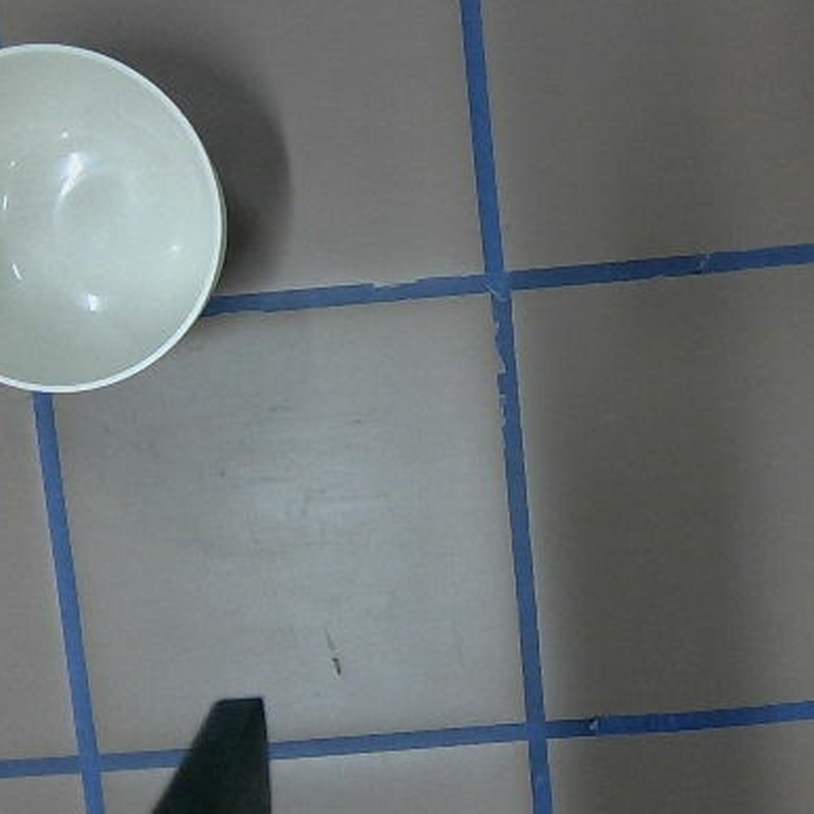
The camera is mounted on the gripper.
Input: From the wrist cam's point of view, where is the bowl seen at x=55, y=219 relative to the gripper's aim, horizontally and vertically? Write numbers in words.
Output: Left twenty-three centimetres, then up nine centimetres.
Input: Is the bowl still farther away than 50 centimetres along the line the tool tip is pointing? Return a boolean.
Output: False
